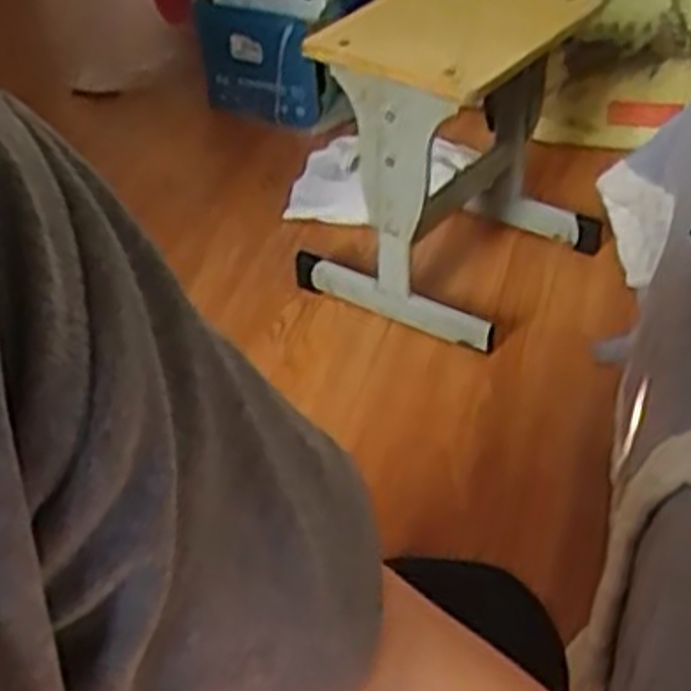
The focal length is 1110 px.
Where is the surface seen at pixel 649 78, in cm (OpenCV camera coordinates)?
(48.1, -42.3, 172.6)

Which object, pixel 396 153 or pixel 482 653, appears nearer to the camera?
pixel 482 653

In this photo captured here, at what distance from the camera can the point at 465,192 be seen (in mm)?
1726

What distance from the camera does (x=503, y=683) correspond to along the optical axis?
1.220ft

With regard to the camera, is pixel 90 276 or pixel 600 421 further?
pixel 600 421

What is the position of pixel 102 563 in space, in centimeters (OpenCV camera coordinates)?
(-5.4, 4.9, 25.5)

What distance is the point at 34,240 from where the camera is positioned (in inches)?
8.93

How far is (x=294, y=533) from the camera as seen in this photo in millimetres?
318

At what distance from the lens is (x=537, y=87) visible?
1.568 metres

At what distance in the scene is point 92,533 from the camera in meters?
0.253

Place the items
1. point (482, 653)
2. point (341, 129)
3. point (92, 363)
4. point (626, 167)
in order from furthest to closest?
point (341, 129) → point (626, 167) → point (482, 653) → point (92, 363)

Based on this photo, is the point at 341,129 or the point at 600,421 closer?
the point at 600,421

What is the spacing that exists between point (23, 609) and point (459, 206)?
5.152 feet

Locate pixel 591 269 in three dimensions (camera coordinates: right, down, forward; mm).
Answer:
(372, -114, 1660)

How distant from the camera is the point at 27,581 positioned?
0.236 m

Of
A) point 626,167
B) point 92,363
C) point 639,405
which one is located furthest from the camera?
point 626,167

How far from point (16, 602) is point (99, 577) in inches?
0.90

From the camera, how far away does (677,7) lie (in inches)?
65.17

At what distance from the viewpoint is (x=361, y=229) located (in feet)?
5.552

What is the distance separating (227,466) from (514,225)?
1.409 meters

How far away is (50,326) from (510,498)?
1228 millimetres

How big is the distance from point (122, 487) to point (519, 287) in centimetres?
154.7

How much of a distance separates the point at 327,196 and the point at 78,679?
1514 millimetres
